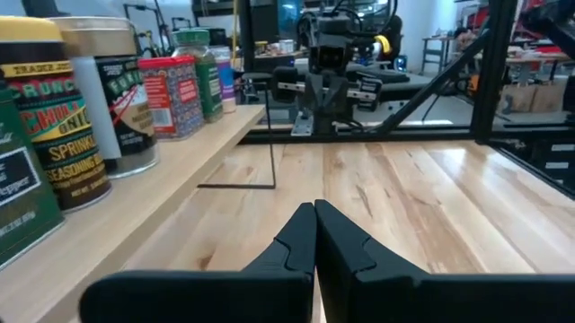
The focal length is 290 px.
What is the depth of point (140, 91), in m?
0.228
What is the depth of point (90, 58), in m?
0.194
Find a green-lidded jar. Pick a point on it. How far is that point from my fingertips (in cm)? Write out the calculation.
Where the fingertips would meet: pixel (316, 215), depth ~ 11.0 cm
Green-lidded jar: pixel (192, 39), depth ~ 34.5 cm
Ahead = object depth - fingertip depth = 34.5 - 11.0 = 23.5 cm
Right of the fingertips ~ -12.6 cm
Down from the fingertips ~ -16.9 cm
Straight-line distance = sqrt(ahead**2 + right**2 + down**2) = sqrt(23.5**2 + (-12.6)**2 + (-16.9)**2) = 31.6 cm
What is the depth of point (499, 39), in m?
0.587
